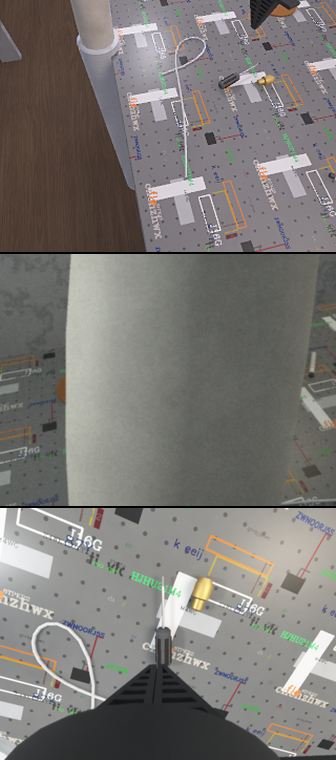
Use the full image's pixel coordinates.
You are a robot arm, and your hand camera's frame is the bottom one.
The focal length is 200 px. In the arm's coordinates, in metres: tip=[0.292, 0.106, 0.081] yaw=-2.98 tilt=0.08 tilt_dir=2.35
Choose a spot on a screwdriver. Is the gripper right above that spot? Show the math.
Screwdriver: at (163, 637)
Going straight down, the gripper lands at: (155, 616)
Offset right in the image ≈ 0.007 m
Offset up in the image ≈ -0.019 m
Image right, in the arm's axes = (cos(yaw), sin(yaw)) = (cos(-2.98), sin(-2.98)) = (-0.987, -0.161)
Image up, in the arm's axes = (-sin(yaw), cos(yaw)) = (0.161, -0.987)
Move = offset right × image right + offset up × image up = 0.007 × (-0.987, -0.161) + (-0.019) × (0.161, -0.987) = (-0.010, 0.018) m
Goal = tip + move = (0.292, 0.106) + (-0.010, 0.018) = (0.282, 0.124) m
Length of the move = √((-0.010)² + 0.018²) = 0.021 m
Lined up (within 0.02 m)? 0.021 ≥ 0.02, so no
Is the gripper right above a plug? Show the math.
Plug: at (201, 593)
Going straight down, the gripper lands at: (155, 616)
Offset right in the image ≈ 0.048 m
Offset up in the image ≈ 0.027 m
Image right, in the arm's axes = (cos(yaw), sin(yaw)) = (cos(-2.98), sin(-2.98)) = (-0.987, -0.161)
Image up, in the arm's axes = (-sin(yaw), cos(yaw)) = (0.161, -0.987)
Move = offset right × image right + offset up × image up = 0.048 × (-0.987, -0.161) + 0.027 × (0.161, -0.987) = (-0.043, -0.034) m
Goal = tip + move = (0.292, 0.106) + (-0.043, -0.034) = (0.249, 0.072) m
Length of the move = √((-0.043)² + (-0.034)²) = 0.055 m
Lined up (within 0.02 m)? 0.055 ≥ 0.02, so no
